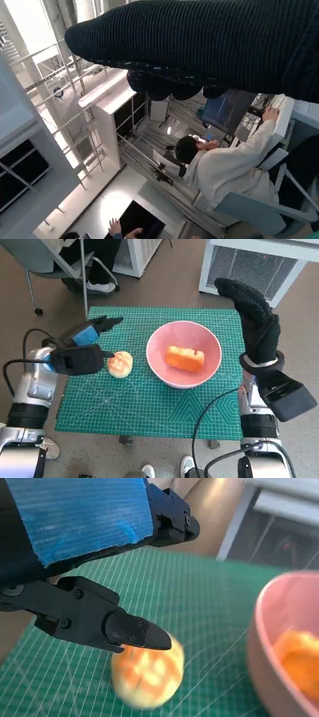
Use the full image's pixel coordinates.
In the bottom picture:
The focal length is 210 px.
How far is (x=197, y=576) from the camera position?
36.3 cm

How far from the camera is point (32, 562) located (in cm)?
5.2

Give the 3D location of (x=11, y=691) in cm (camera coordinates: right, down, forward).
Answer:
(-14.5, 9.2, 20.0)

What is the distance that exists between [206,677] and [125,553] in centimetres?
25.2

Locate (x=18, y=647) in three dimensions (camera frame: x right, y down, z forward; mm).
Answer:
(-160, 56, 231)

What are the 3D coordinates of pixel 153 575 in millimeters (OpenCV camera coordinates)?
(-10, -38, 349)

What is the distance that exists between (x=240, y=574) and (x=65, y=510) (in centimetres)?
37.4

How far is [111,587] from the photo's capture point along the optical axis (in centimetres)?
31.6

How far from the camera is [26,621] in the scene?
0.833 feet

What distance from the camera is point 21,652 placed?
227 mm

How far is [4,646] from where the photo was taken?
22.9 cm

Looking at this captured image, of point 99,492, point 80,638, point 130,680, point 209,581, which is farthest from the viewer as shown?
point 209,581

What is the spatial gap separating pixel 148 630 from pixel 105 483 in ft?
0.24

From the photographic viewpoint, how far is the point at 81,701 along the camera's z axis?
203 mm

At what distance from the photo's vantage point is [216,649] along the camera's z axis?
0.27 metres

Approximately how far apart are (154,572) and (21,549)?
1.006 ft

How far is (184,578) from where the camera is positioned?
0.35 meters

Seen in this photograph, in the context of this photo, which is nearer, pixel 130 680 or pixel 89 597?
pixel 89 597

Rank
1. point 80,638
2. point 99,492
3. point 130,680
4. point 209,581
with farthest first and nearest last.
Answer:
point 209,581
point 130,680
point 80,638
point 99,492

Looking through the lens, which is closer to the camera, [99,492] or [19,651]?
[99,492]

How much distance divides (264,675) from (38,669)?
0.722 ft

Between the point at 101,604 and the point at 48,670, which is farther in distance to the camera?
the point at 48,670
